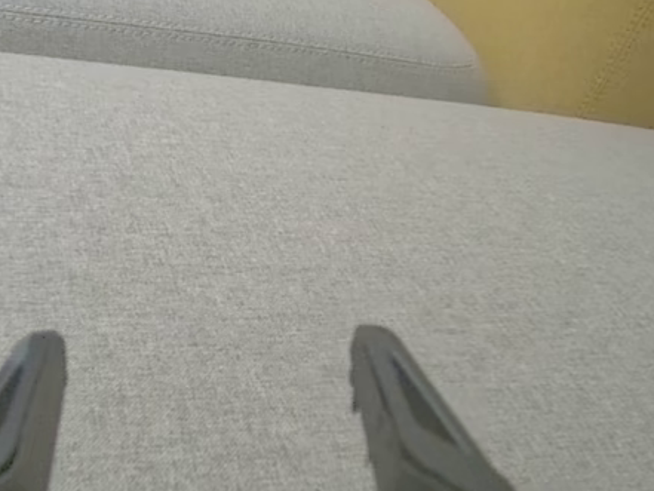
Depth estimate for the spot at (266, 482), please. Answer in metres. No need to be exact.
0.17 metres
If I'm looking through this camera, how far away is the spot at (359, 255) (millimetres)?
261 millimetres
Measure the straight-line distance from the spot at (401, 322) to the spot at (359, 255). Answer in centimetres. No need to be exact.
3 centimetres
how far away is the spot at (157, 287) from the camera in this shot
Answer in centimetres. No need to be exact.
21 centimetres
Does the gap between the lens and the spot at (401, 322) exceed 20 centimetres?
Yes
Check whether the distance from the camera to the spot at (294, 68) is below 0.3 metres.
No
